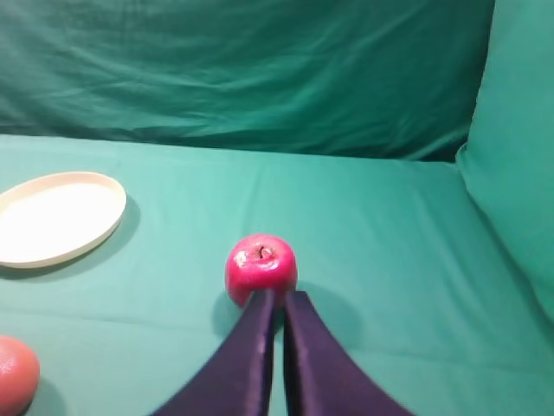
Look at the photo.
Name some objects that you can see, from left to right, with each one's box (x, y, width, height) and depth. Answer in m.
white plate: [0, 172, 126, 97]; 0.572 m
red apple: [226, 234, 72, 73]; 0.405 m

